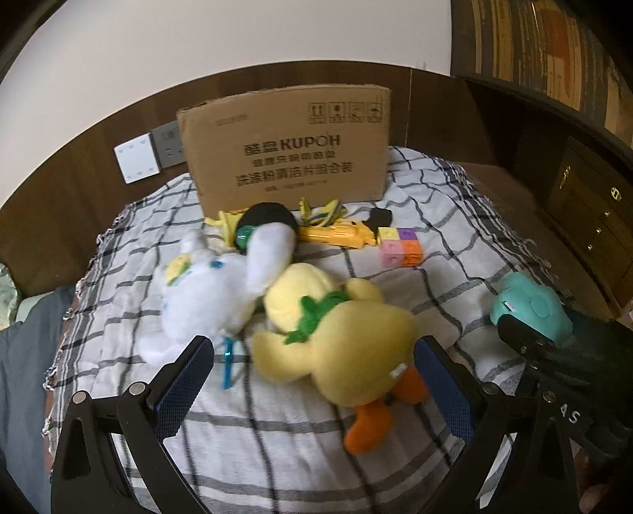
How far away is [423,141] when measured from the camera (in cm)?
44.5

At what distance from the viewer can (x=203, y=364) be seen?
0.303 feet

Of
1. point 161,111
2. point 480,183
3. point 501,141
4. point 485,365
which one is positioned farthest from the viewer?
point 501,141

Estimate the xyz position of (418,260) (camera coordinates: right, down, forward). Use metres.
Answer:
(0.105, -0.007, 0.229)

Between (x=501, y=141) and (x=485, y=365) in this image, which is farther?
(x=501, y=141)

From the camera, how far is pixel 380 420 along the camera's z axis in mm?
116

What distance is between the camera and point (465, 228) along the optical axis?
0.812 ft

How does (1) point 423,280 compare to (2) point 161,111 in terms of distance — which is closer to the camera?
(1) point 423,280

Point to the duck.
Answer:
(348,340)

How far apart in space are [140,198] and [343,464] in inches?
22.13

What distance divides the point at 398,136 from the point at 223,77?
36.1cm

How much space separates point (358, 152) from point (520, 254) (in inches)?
9.69

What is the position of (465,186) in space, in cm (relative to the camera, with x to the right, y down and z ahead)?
(26.8, -14.4, 35.3)

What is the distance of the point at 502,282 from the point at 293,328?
0.221 m

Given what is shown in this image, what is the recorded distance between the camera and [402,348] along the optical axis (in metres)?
0.110

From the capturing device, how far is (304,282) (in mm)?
159

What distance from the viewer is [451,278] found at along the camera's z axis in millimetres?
210

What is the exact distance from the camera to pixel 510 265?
200 mm
